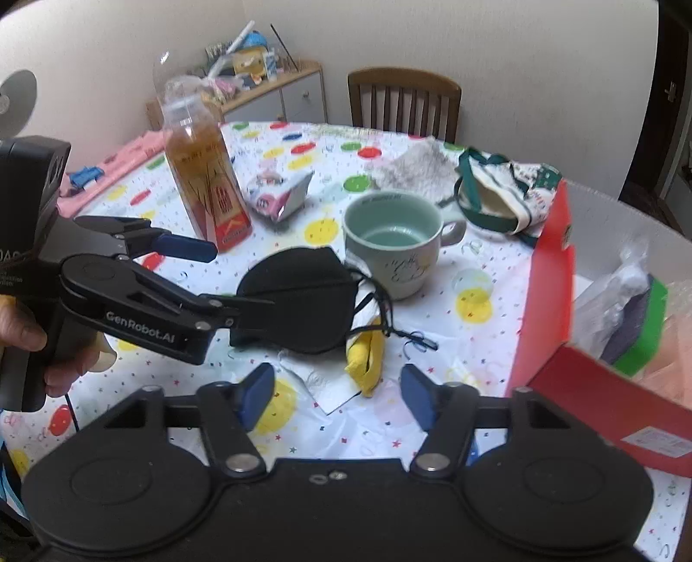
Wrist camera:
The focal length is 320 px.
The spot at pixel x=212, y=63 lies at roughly 842 millimetres from the camera.
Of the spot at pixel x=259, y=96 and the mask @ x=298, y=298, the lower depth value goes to the mask @ x=298, y=298.
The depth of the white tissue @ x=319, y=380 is 248 millimetres.
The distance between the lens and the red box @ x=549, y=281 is 214 millimetres.
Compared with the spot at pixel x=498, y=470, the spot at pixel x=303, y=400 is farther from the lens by 192 millimetres.
